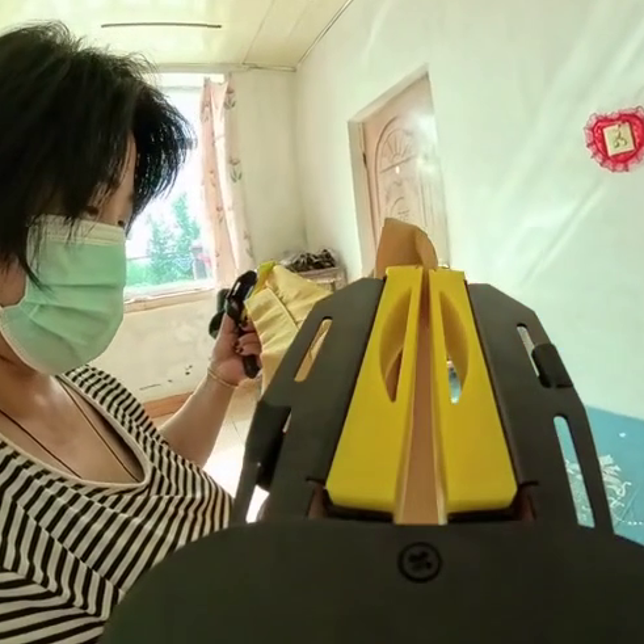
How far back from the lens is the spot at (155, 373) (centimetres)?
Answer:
345.3
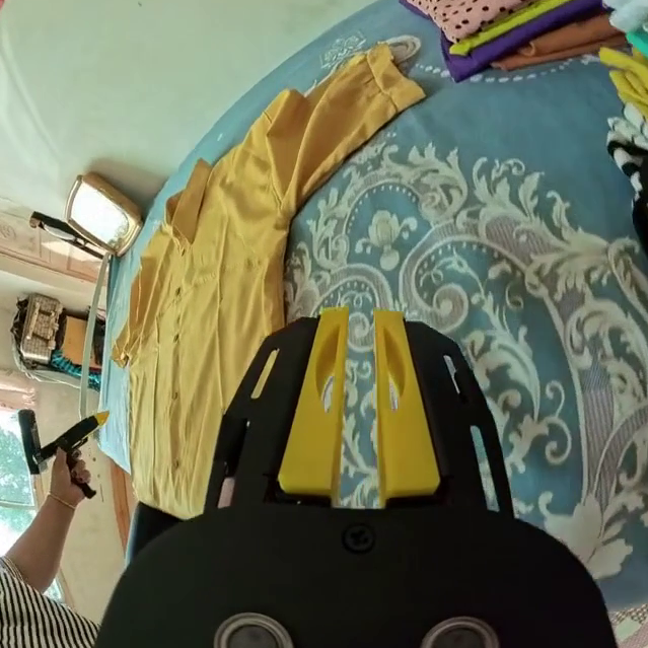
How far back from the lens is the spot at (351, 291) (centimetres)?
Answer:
24.3
